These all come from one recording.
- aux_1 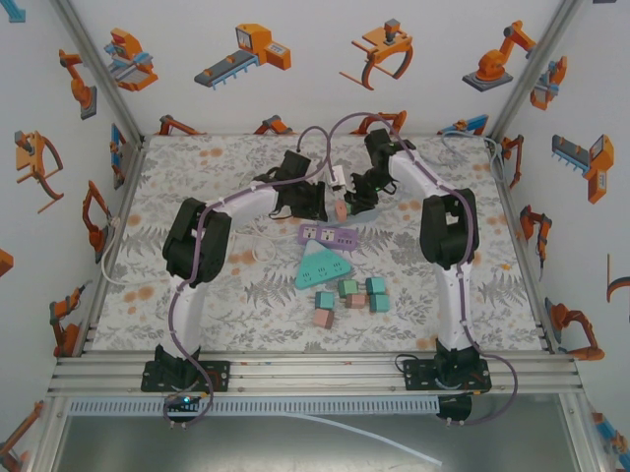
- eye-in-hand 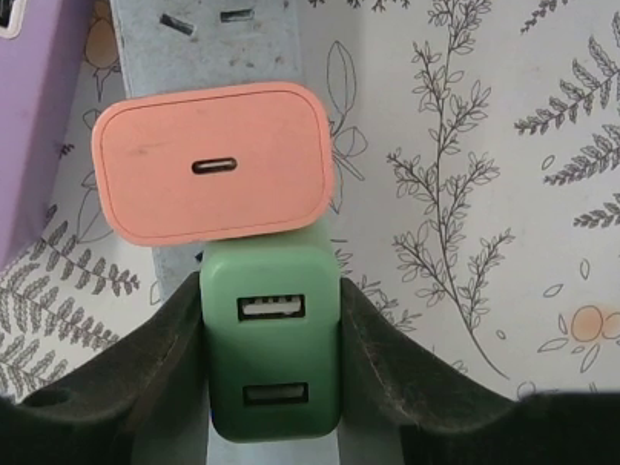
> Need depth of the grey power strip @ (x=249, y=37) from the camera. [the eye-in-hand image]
142 mm.
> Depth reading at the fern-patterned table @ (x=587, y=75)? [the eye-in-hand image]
184 mm.
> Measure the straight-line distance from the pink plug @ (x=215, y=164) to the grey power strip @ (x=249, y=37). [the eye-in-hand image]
48 mm.
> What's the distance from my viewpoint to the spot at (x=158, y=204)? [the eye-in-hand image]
108 mm.
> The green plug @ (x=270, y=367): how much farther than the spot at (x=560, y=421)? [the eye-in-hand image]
78 mm.
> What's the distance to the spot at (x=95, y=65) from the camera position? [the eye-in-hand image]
165 mm.
